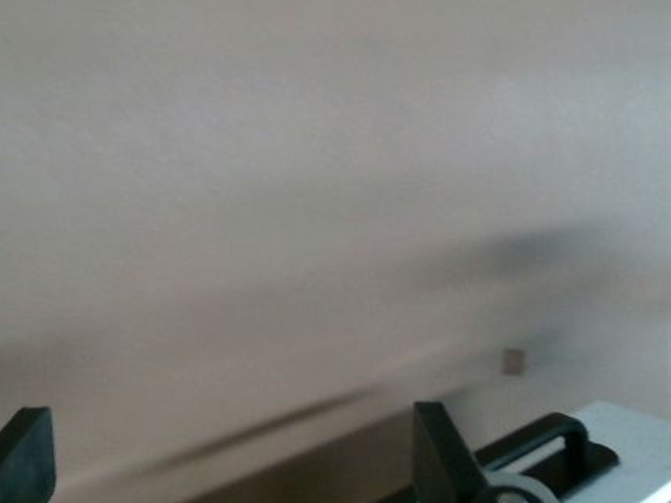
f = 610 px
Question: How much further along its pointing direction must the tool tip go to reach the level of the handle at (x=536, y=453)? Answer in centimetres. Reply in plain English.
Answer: The fingertips would draw level with the handle at (x=536, y=453) after a forward move of 17.8 centimetres.

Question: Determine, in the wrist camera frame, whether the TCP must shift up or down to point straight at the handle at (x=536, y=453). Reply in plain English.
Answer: For the jaws to point directly at the handle at (x=536, y=453), the camera frame direction is down.

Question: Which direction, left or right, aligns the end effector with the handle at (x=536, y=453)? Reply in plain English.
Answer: Relative to my fingers, the handle at (x=536, y=453) is on my right.

